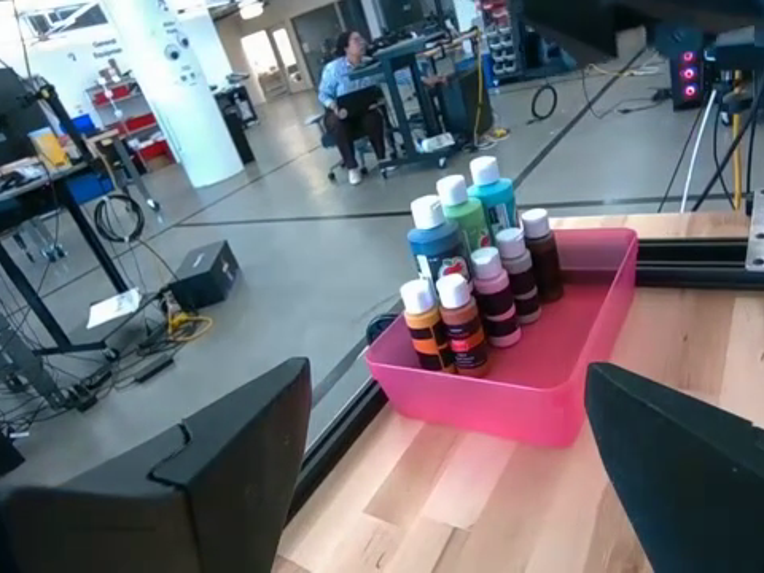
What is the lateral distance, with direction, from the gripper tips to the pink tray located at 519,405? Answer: 75 millimeters right.
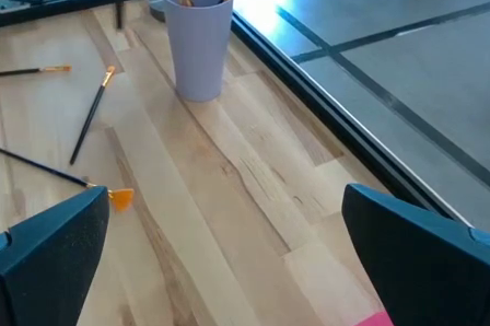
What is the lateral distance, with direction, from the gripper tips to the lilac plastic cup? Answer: 13 millimeters left.
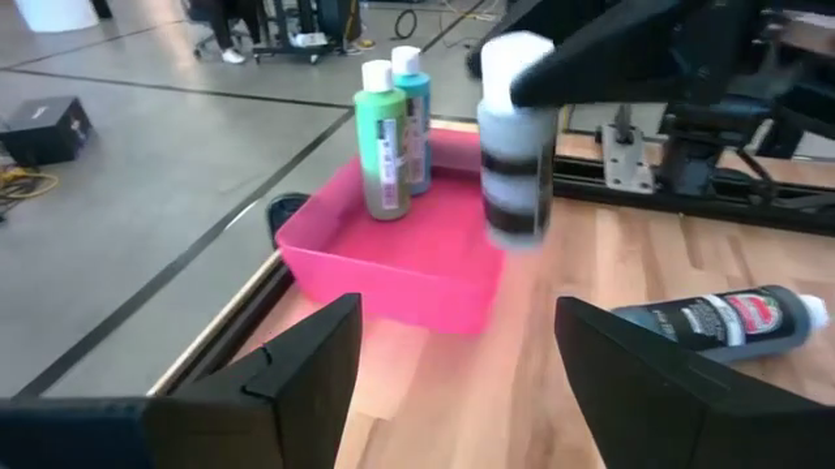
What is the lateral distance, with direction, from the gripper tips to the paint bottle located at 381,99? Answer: 48 millimeters left.
